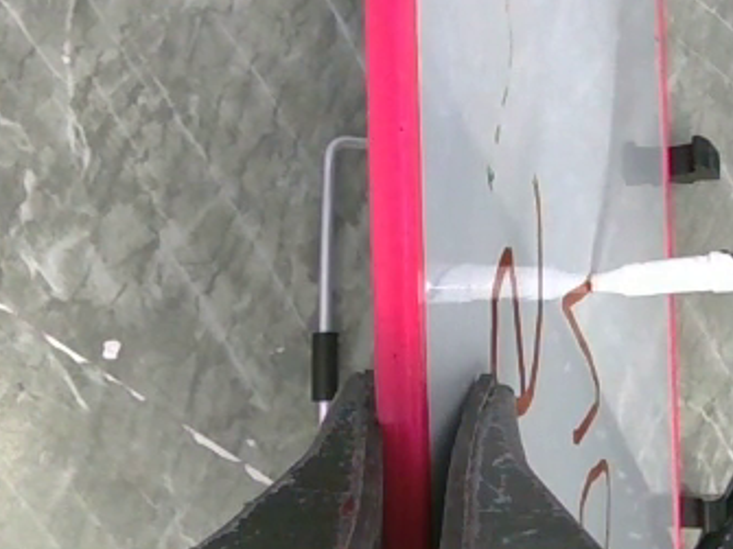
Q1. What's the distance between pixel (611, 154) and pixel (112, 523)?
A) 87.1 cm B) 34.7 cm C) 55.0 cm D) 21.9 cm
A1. D

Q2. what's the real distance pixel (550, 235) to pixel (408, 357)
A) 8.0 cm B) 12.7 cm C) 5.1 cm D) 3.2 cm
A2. A

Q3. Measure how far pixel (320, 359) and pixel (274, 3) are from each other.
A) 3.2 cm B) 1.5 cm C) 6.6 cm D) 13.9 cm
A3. D

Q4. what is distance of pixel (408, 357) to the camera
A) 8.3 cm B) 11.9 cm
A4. B

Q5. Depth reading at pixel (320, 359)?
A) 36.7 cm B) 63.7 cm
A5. A

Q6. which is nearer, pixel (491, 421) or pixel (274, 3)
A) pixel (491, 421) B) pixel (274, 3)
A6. A

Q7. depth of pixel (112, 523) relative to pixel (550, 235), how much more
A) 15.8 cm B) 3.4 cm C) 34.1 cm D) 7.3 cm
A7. A

